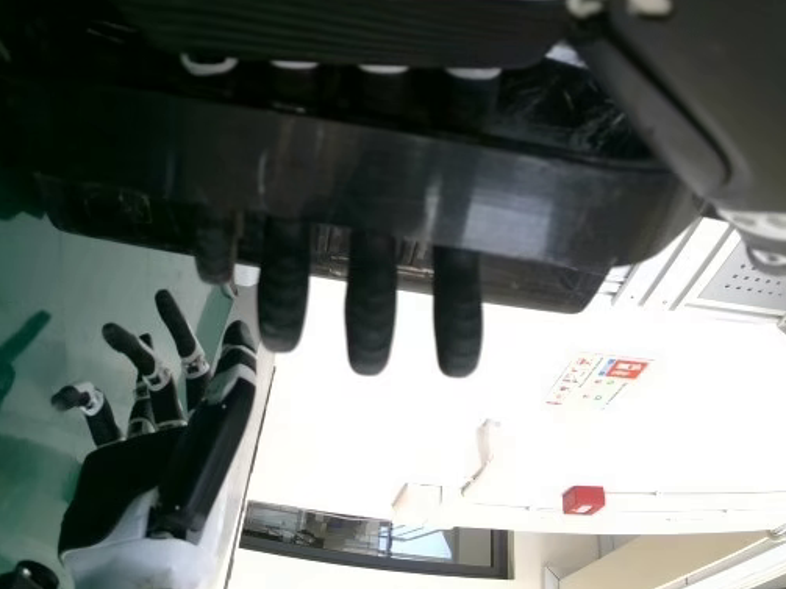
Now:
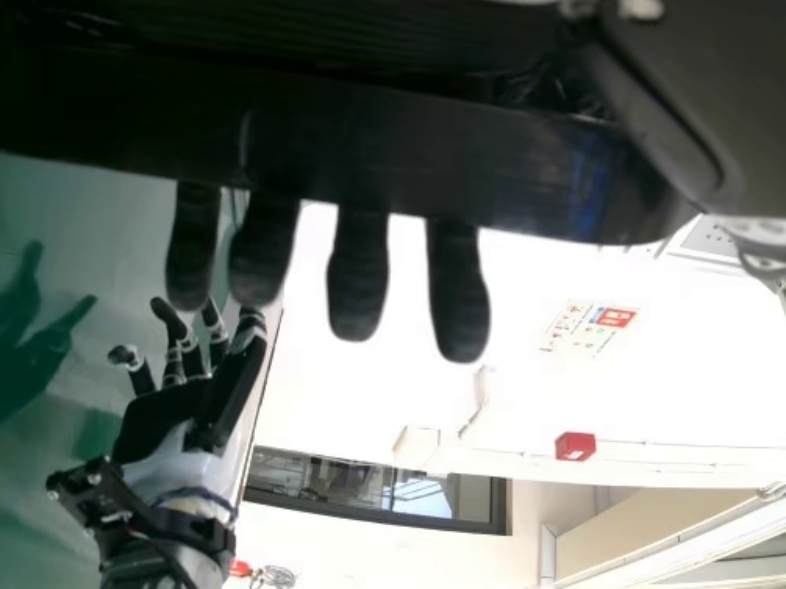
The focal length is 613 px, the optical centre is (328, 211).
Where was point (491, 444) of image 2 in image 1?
[496, 499]
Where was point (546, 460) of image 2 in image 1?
[553, 513]
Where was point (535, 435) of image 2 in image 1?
[541, 488]
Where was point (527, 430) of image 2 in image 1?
[533, 483]
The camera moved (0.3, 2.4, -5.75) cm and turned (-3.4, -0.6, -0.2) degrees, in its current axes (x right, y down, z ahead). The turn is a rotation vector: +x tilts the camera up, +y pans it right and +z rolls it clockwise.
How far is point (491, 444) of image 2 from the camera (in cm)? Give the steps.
In image 1: (496, 499)
Lens distortion: too large to triangulate
Depth by eye: about 127.3 cm
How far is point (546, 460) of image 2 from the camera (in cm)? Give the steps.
In image 1: (553, 513)
Lens distortion: too large to triangulate
Depth by eye: about 125.4 cm
